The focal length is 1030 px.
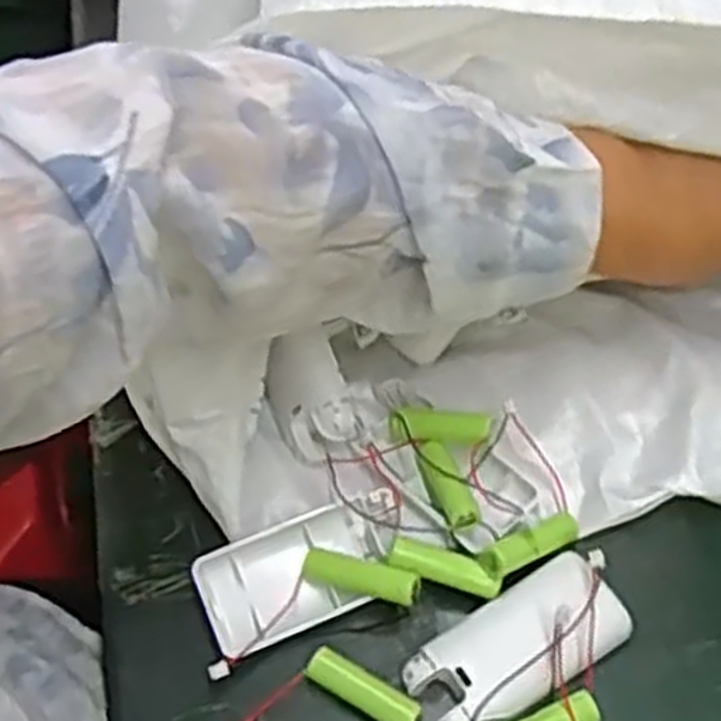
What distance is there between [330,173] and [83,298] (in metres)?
0.10

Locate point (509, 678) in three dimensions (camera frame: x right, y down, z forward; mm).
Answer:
(60, 129, 415)

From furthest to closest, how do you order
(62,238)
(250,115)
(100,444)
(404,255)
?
(100,444), (404,255), (250,115), (62,238)

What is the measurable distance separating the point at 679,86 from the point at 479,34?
0.09 metres

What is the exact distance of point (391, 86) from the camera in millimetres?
377

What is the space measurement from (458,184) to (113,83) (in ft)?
0.44

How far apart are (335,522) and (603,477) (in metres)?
0.12

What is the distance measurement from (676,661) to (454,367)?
17.4 cm

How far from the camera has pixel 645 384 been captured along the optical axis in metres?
0.50

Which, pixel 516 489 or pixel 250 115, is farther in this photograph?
pixel 516 489

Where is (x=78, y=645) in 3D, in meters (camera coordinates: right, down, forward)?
(-0.137, 0.138, 0.497)

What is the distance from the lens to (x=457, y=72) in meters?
0.43

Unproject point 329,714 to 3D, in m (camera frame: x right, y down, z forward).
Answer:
(-0.013, 0.146, 0.423)

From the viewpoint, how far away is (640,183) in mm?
447

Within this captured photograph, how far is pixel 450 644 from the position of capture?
1.409ft

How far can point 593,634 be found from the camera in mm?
429

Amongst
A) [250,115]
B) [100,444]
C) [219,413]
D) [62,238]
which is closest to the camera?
[62,238]

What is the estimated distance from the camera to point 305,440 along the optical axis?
19.15 inches

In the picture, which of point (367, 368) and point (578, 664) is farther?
point (367, 368)

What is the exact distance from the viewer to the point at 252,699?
429 mm

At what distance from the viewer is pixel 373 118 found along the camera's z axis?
36.8 cm

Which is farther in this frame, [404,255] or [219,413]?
[219,413]

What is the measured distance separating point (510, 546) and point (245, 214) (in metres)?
0.19
